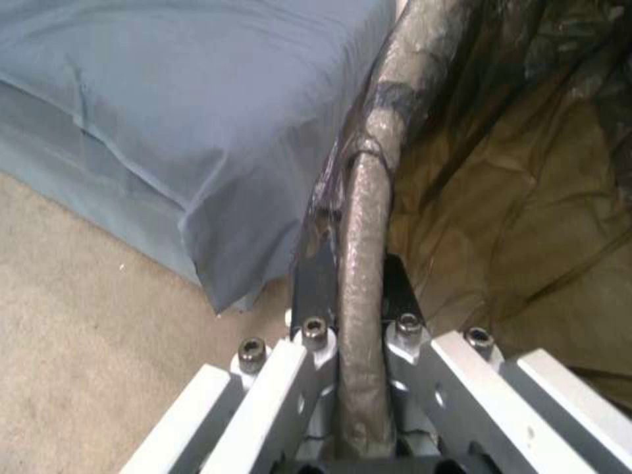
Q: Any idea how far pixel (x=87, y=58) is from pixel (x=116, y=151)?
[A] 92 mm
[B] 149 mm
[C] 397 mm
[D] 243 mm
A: [B]
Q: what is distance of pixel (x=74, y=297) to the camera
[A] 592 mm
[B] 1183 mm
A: [A]
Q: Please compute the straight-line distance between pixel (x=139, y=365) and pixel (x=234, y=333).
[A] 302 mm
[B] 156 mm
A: [B]
